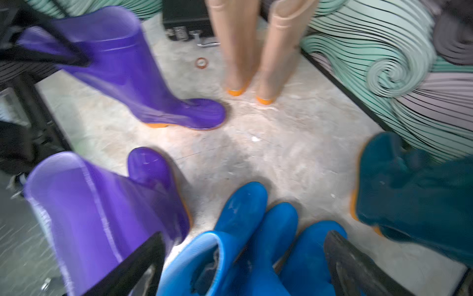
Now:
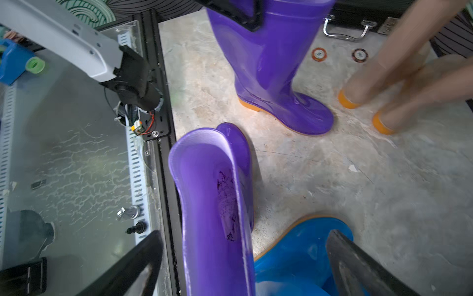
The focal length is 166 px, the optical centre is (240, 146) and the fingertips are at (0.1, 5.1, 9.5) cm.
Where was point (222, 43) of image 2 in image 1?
[91, 83]
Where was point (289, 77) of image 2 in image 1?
[164, 90]
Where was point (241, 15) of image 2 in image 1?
[62, 58]
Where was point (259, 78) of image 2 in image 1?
[141, 100]
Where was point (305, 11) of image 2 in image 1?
[125, 42]
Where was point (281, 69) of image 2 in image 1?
[151, 87]
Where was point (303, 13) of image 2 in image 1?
[125, 43]
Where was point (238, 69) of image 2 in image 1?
[122, 99]
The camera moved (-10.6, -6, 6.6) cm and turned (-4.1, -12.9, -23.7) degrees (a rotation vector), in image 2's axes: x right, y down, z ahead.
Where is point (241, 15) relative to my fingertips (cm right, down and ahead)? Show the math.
Match in image 1: (62, 58)
Lens distortion: small
With the camera's turn undone = (62, 58) rotated by (4.1, 12.9, 23.7) degrees = (164, 7)
Parallax in x = 164 - 241 = -77 px
Pixels from centre = 164 - 240 = -76 px
Depth = (focal length × move right - pixels from centre × move ahead) / parallax = (166 × (-10.6) - (-76) × 6.6) / (-77) = (-1759.6 - (-501.6)) / (-77) = -1258 / (-77) = 16.3 cm
Right of the camera ≈ 0.1 cm
Down from the camera ≈ -12.0 cm
From the fingertips = (right, down, depth) - fingertips = (0.1, -12.0, 16.3) - (0.1, 5.1, 9.5) = (0.0, -17.1, 6.8) cm
Between the fingers? no
